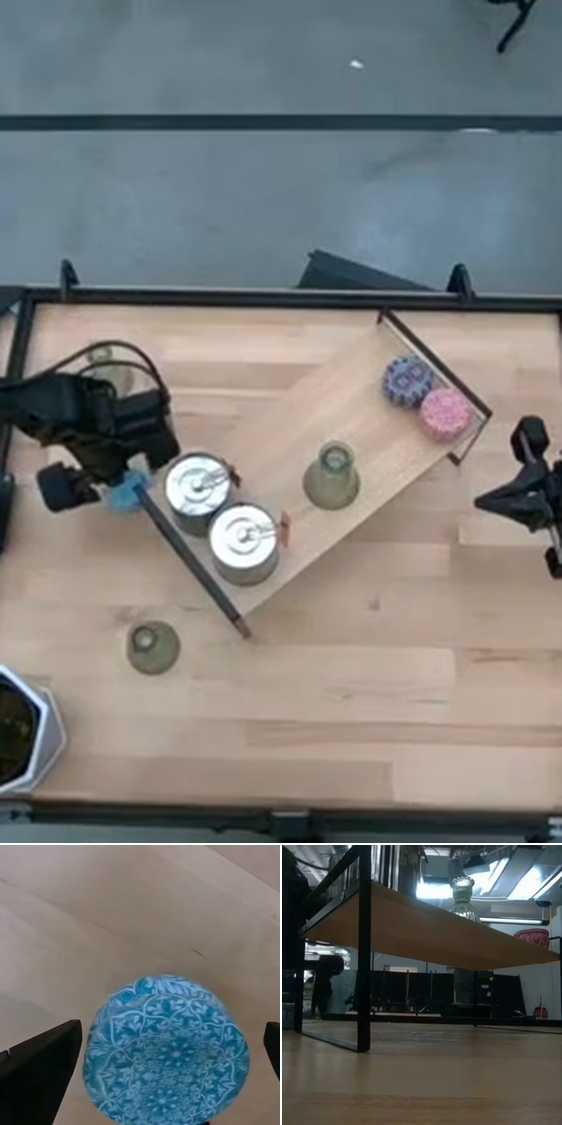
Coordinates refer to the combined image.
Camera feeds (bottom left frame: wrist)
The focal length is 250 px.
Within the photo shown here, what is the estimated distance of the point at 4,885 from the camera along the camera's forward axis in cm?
10.0

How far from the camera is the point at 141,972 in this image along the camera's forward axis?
0.117 meters

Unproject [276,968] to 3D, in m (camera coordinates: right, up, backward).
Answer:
(0.067, 0.008, -0.121)

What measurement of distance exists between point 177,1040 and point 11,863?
0.090 m

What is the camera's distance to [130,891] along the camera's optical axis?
0.339 ft

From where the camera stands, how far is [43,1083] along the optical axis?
0.078 metres

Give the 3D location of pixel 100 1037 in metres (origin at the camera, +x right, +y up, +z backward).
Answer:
(-0.013, -0.018, -0.085)

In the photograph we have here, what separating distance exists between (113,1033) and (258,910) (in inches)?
3.24

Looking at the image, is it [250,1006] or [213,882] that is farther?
[250,1006]

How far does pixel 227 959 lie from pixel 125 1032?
6.3cm

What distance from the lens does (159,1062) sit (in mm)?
89

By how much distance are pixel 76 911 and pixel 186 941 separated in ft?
0.160

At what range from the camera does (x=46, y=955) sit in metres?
0.111

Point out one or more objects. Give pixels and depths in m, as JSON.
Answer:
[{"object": "blue patterned puck", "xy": [165, 1051], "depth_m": 0.087}]

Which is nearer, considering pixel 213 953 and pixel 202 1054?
pixel 202 1054

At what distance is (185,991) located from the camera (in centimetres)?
8.9

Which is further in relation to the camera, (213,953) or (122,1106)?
(213,953)

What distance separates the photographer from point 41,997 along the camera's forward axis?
4.68 inches
